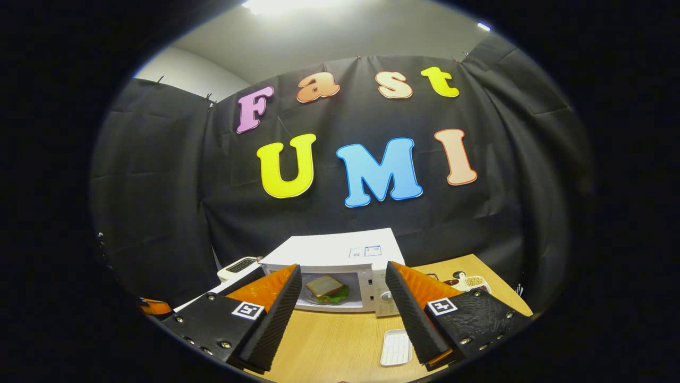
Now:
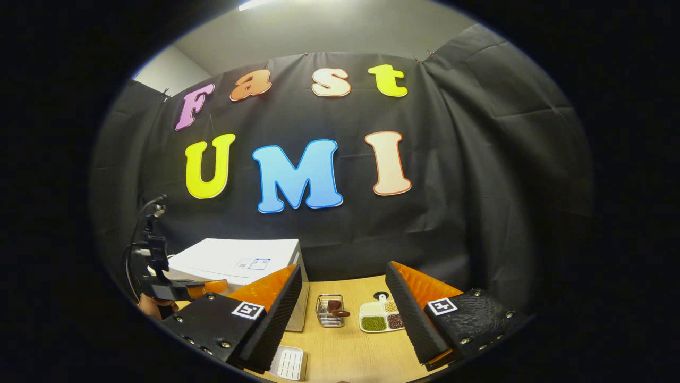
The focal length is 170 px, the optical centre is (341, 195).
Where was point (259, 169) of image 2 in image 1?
[344, 167]
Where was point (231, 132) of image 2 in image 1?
[310, 132]
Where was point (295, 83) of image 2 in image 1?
[361, 86]
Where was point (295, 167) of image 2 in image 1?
[379, 163]
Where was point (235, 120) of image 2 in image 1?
[310, 121]
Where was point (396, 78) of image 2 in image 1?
[446, 80]
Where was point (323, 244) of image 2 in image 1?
[408, 233]
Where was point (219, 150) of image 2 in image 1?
[299, 150]
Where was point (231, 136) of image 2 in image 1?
[311, 136]
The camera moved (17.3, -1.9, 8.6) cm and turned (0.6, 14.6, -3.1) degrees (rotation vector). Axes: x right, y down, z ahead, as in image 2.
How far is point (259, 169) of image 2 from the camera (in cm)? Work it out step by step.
In image 1: (344, 167)
Lens distortion: too large to triangulate
Estimated depth ≈ 61.9 cm
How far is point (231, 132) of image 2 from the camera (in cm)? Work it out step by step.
In image 1: (310, 132)
Lens distortion: too large to triangulate
Estimated depth ≈ 59.3 cm
